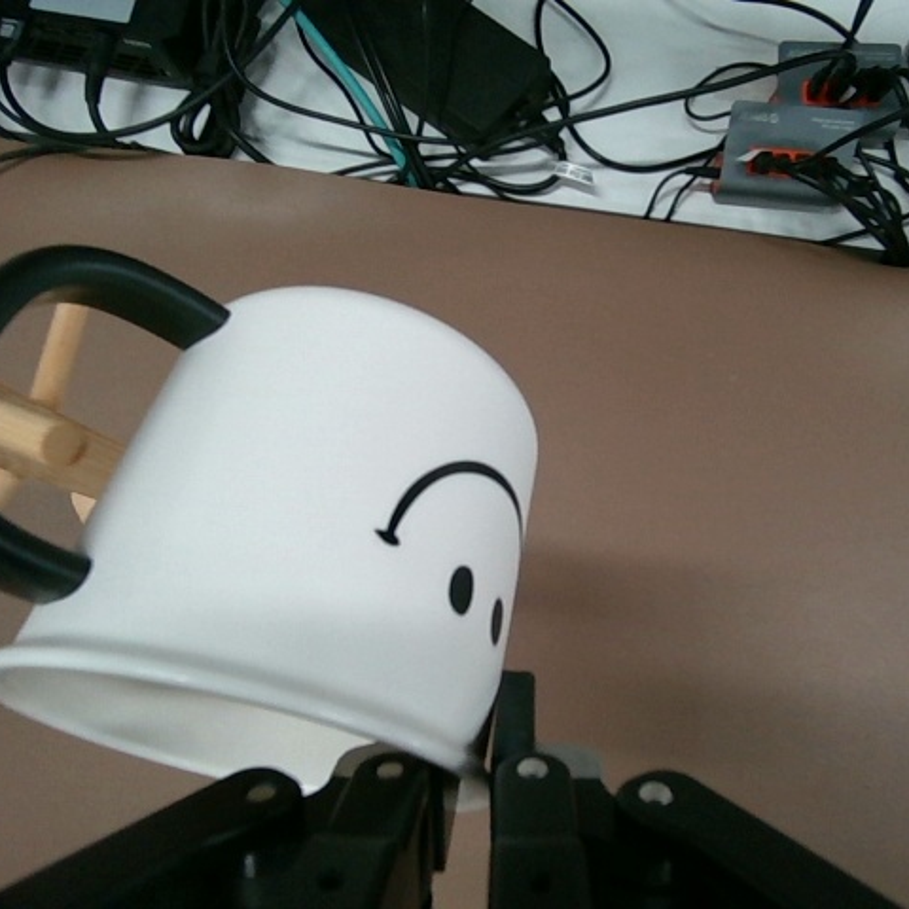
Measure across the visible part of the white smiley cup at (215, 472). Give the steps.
Actual span ≈ 9.9 cm
Edge pixels: (168, 764), (244, 298)
Span in the image = √((244 - 168)² + (764 - 298)²) = 472 px
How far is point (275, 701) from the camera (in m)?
0.105
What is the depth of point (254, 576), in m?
0.110
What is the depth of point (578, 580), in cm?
47.6
